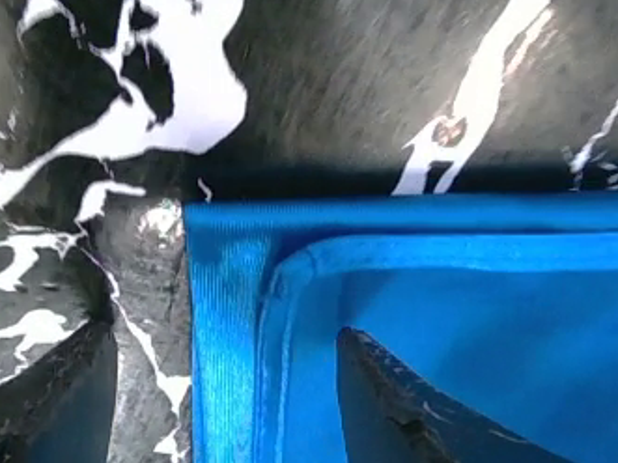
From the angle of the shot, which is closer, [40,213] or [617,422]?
[40,213]

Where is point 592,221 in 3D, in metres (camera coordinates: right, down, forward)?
(0.056, -0.002, 0.150)

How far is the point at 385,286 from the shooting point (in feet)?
0.502

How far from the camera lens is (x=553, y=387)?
180 mm

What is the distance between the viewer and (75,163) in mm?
126

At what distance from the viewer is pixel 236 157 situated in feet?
0.436

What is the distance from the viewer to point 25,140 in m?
0.121

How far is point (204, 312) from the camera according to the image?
145 millimetres

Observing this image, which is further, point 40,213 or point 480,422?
point 40,213

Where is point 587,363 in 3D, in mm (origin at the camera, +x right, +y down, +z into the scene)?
(65, 31, 178)

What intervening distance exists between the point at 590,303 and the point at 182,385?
0.093m

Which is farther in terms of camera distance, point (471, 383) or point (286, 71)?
point (471, 383)

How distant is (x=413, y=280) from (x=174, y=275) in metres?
0.049

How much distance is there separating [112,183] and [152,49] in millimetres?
26

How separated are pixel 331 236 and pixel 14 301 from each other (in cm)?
6.4

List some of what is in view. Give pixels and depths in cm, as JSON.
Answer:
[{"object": "doubled hem", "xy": [228, 355], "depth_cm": 15.2}]

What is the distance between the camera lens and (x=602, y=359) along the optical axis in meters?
0.178

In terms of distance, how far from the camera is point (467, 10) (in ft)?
0.416
